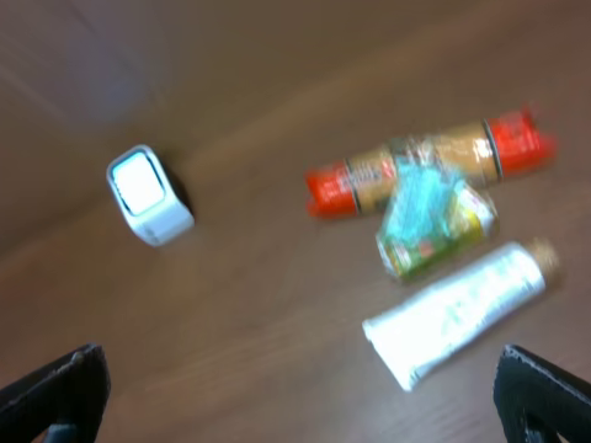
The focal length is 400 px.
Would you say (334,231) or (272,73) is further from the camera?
(272,73)

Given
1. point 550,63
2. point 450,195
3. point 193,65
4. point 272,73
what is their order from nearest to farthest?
point 450,195, point 550,63, point 193,65, point 272,73

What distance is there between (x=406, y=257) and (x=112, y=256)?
0.506 meters

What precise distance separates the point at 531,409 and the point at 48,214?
2.882ft

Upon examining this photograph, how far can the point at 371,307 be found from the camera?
48.8 cm

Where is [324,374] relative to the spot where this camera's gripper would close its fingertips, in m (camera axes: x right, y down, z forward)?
(0.034, 0.147, 0.379)

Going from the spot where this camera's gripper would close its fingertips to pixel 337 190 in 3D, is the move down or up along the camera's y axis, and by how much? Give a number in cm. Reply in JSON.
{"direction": "up", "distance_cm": 7.6}

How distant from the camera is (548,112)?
0.513 m

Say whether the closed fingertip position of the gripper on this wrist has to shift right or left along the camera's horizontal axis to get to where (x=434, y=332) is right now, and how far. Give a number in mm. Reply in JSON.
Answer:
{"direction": "right", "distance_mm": 151}

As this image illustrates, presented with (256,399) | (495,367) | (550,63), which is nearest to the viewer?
(495,367)

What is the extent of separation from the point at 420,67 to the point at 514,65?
13.3 cm

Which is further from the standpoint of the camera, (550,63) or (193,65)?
(193,65)

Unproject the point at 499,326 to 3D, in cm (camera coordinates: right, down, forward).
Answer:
(22.0, 11.3, 42.6)

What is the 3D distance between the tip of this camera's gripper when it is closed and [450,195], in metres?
0.407

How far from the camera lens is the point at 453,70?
1.965 ft

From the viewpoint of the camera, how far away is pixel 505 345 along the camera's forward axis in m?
0.416

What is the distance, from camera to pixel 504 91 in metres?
0.551

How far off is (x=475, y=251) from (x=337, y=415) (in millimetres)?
248

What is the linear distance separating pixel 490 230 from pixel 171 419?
46.6 centimetres

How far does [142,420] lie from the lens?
1.758 feet

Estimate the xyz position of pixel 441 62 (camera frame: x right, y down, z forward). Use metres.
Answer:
(0.227, -0.248, 0.615)

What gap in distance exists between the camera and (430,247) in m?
0.453

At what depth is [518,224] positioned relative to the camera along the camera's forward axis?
1.525ft

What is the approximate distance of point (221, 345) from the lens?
54.2 cm

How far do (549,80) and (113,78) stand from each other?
0.626 m

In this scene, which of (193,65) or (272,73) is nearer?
(193,65)

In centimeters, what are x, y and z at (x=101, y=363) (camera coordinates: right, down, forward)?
(-4.6, 3.4, 9.5)
